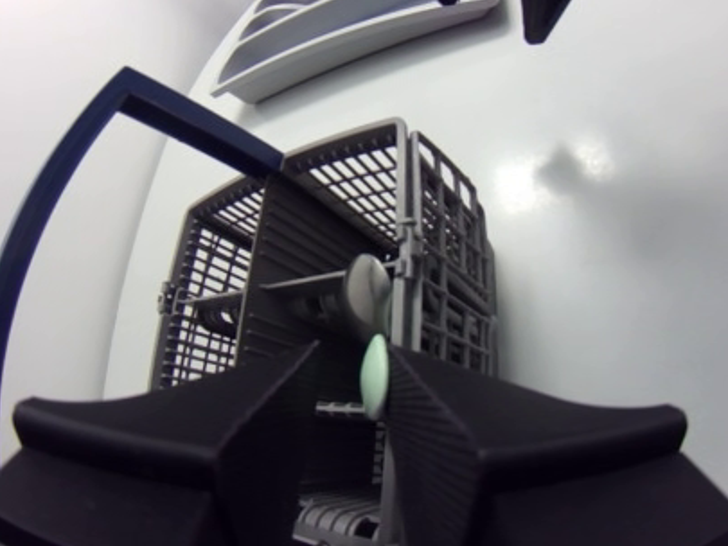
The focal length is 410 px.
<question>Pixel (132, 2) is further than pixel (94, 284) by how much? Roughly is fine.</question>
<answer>0.09 meters</answer>
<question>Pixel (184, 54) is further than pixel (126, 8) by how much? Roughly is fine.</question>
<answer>0.13 meters</answer>
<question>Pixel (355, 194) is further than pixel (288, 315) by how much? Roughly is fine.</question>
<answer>0.03 meters</answer>
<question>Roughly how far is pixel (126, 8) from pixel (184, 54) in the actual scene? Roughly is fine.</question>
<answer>0.17 meters</answer>
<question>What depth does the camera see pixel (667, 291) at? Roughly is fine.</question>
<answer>0.17 meters</answer>
